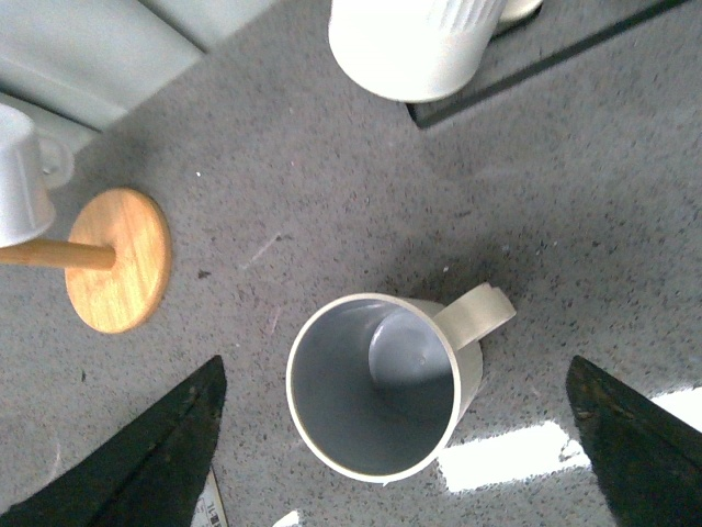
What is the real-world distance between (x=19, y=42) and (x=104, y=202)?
0.456ft

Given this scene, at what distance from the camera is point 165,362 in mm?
373

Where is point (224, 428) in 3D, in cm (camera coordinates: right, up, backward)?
(-10.0, -12.5, -34.1)

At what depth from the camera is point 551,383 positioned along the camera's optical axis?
0.813ft

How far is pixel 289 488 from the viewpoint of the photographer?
0.313 m

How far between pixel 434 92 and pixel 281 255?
168 millimetres

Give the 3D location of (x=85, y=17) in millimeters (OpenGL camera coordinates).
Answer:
(-190, 180, -309)

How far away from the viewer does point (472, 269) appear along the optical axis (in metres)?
0.272

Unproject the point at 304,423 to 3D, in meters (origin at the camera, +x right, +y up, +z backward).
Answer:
(-0.022, -0.072, -0.202)

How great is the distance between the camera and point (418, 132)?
0.294m

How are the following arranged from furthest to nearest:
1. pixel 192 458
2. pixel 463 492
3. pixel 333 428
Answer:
pixel 463 492 → pixel 333 428 → pixel 192 458

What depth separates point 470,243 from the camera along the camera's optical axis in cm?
27.4

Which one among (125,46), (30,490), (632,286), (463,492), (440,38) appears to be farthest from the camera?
(30,490)

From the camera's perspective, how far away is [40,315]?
449 mm

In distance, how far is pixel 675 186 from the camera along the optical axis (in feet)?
0.760

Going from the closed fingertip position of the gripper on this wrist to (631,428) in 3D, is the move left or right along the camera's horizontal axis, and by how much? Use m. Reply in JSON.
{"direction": "right", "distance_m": 0.043}

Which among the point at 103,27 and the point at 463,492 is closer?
the point at 463,492

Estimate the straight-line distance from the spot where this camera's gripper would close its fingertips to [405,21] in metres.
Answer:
0.145

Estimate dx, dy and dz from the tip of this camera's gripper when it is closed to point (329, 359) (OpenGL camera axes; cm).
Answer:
(-1.9, -2.5, -12.9)

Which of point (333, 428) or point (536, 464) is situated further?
point (536, 464)

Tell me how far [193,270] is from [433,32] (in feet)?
0.888

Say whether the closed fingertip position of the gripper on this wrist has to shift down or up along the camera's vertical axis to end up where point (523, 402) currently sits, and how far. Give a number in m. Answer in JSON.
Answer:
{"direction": "down", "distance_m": 0.055}

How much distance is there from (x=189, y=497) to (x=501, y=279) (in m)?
0.222

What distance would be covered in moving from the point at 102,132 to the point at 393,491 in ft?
1.375

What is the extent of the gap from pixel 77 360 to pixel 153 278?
13.4 cm

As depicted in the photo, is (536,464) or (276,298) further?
(276,298)

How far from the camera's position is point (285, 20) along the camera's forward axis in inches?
13.69
